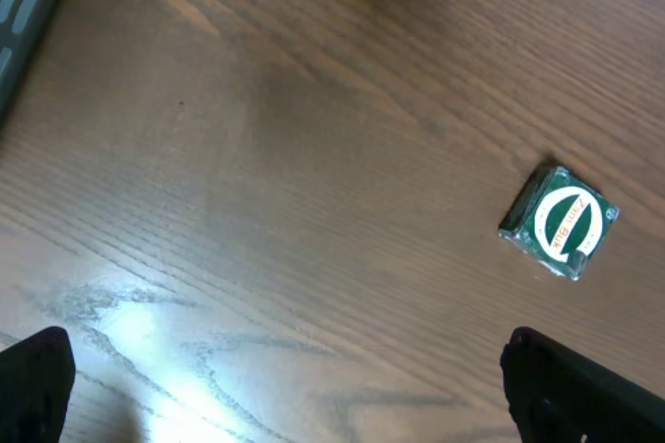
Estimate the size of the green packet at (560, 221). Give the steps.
True size ≈ 6.7 cm
Opposite edges: (519, 195), (598, 245)
Size in pixels = √((598 - 519)² + (245 - 195)²) = 93 px
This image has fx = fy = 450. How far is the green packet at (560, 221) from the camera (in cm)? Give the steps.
Depth = focal length × true size / size in pixels = 450 × 6.7 / 93 = 32.4 cm
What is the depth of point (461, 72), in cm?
33.9
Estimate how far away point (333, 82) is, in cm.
32.7
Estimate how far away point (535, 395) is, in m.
0.08
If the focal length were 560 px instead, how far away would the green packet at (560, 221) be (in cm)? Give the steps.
Depth = focal length × true size / size in pixels = 560 × 6.7 / 93 = 40.3 cm
